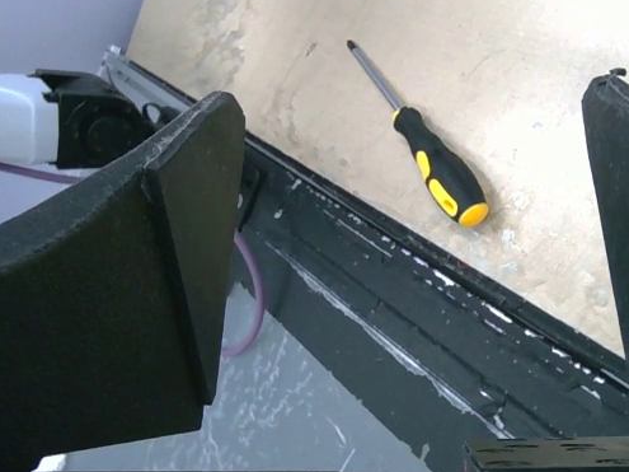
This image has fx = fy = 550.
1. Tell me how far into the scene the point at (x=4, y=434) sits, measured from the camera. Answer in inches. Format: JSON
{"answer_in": 2.9}
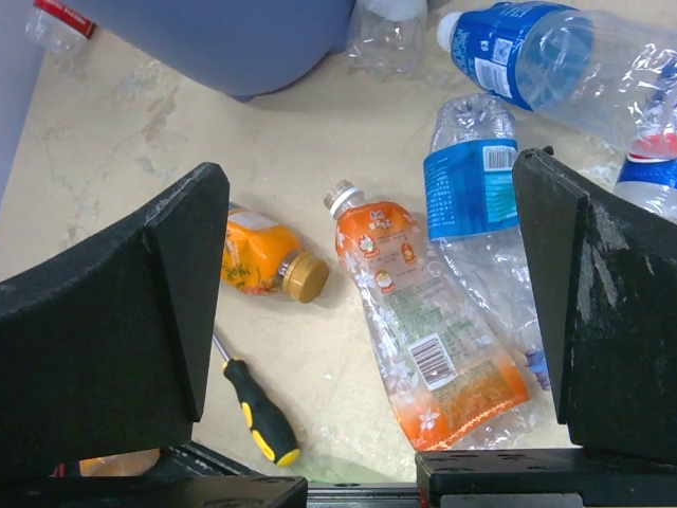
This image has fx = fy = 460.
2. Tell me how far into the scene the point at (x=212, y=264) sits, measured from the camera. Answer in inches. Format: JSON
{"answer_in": 4.6}
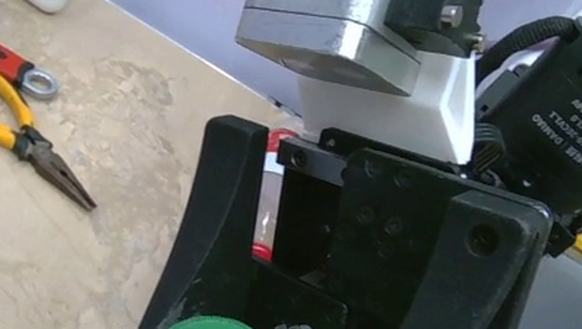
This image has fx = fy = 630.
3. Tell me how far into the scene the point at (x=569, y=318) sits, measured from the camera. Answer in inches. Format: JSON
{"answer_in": 29.8}
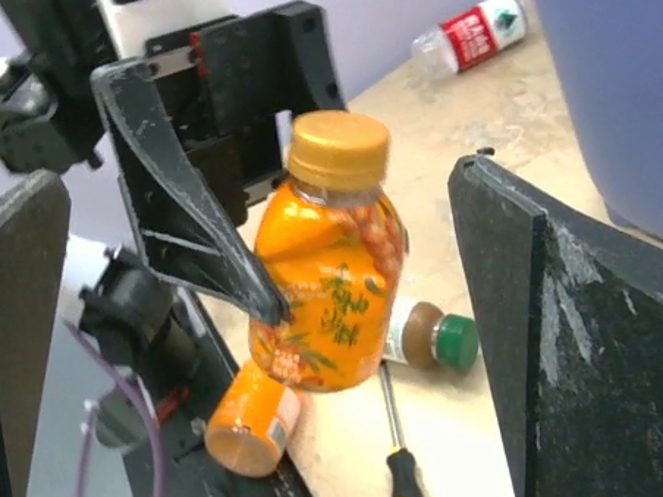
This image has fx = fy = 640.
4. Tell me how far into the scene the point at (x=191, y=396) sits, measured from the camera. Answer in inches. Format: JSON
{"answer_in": 23.4}
